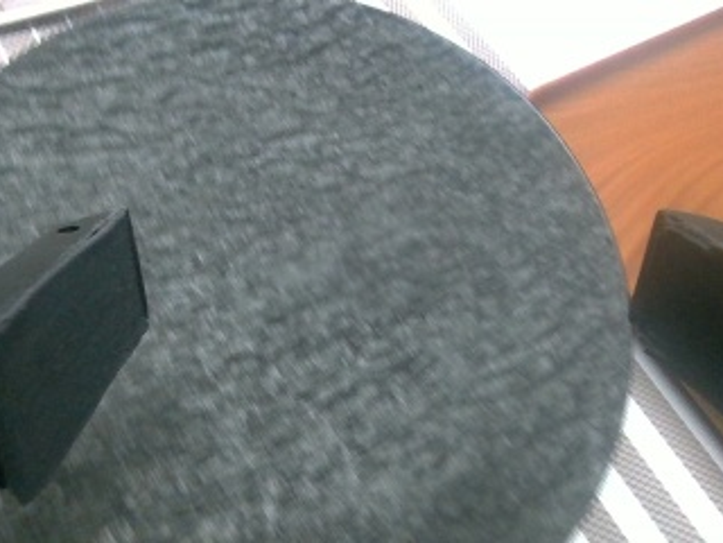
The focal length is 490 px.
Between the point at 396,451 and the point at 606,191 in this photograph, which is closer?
the point at 396,451

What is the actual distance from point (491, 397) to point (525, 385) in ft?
0.04

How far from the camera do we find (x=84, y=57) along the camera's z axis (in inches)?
6.06

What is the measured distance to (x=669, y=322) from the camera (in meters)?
0.08

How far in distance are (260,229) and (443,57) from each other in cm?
9.9

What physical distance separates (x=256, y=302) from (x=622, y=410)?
0.11m

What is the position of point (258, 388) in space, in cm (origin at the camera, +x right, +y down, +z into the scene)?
(-2.8, 3.2, 13.5)

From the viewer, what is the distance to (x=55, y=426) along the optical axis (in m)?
0.07

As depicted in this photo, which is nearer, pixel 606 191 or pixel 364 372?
pixel 364 372

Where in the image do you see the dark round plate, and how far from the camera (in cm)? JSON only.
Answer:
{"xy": [330, 281], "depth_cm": 15.3}

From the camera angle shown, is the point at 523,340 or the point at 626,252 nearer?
the point at 523,340

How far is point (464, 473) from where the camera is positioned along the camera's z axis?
0.430 ft

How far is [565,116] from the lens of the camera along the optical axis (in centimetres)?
20.9

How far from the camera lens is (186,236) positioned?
0.483 feet

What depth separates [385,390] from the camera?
0.14 metres

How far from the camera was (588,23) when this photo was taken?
0.24 meters

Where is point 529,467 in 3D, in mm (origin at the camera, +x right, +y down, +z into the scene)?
(46, 53, 133)

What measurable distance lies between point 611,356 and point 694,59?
7.30 inches
